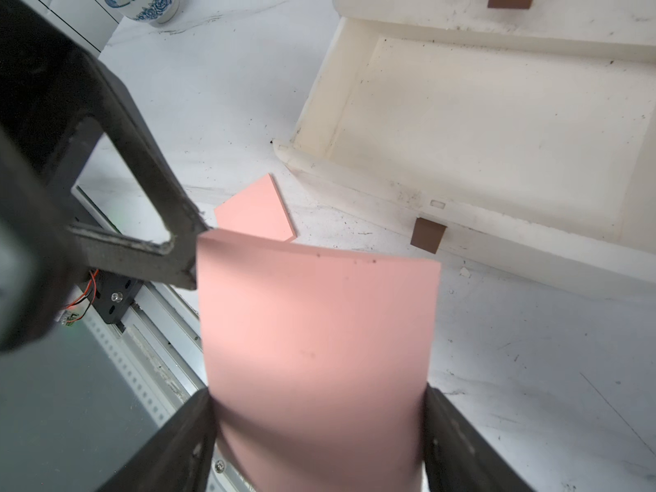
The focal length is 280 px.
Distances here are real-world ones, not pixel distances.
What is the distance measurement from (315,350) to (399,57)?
317 mm

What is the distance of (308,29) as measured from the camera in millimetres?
339

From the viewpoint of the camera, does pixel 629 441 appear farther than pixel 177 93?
No

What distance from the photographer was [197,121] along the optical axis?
14.14 inches

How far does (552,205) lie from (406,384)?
226mm

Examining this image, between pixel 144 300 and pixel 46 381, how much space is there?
173 millimetres

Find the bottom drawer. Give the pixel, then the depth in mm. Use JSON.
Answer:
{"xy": [488, 141], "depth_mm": 251}

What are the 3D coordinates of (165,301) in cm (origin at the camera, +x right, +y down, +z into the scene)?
(-19.0, 6.0, 31.4)

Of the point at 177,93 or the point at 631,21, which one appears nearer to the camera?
the point at 631,21

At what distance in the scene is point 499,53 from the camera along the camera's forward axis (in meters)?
0.26

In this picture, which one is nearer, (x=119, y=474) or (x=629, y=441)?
(x=119, y=474)

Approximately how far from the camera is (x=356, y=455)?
0.252ft

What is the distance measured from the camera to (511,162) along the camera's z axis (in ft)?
0.79

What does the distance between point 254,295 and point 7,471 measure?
0.52 meters

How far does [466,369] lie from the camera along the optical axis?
220 millimetres

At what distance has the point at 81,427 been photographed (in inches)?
12.08

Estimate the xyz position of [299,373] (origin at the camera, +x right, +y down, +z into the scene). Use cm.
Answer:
(-0.8, 3.2, 7.3)

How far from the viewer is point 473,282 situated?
0.760ft
